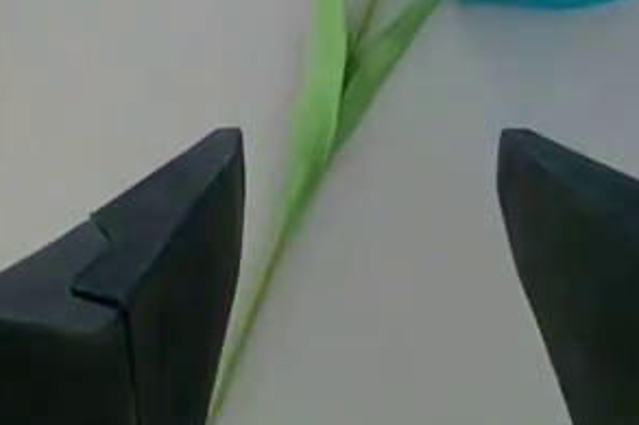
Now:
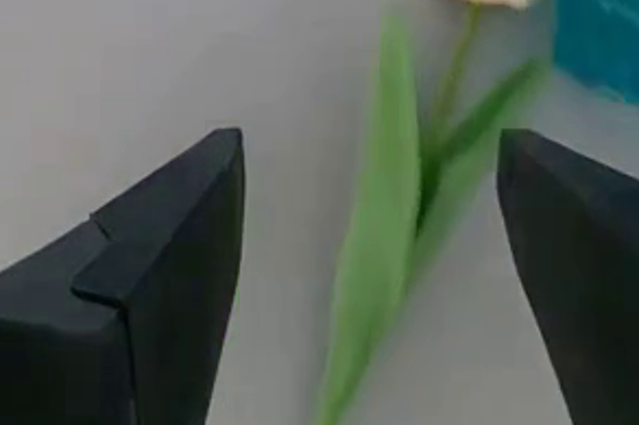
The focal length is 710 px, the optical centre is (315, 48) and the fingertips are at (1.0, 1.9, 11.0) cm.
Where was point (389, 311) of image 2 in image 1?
[325, 152]
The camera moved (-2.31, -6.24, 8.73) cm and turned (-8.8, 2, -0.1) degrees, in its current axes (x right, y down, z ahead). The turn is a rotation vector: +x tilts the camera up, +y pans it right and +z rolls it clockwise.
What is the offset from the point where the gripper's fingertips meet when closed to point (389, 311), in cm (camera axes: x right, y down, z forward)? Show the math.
Same point in image 1: (325, 152)
Lens distortion: small
With the camera's turn undone = (325, 152) rotated by (8.8, -2, 0.1) degrees = (300, 42)
Parallax in y = 42 - 311 = -269 px
Pixels from centre = 42 - 48 = -6 px
Depth = (focal length · move down - pixels from centre · move ahead) / parallax = (710 · (-6.24) - (-6) · 8.73) / (-269) = (-4430.4 - (-52.38)) / (-269) = -4378.02 / (-269) = 16.3 cm
Right of the camera = (x - centre x) · depth / focal length = (389 - 315) · 16.3 / 710 = 1.7 cm
Down from the camera = (y - centre y) · depth / focal length = (311 - 48) · 16.3 / 710 = 6.0 cm
From the fingertips = (right, down, depth) - fingertips = (1.7, 6.0, 16.3) - (1.0, 1.9, 11.0) = (0.7, 4.1, 5.3) cm
If I closed now, would that point be between the fingertips? no
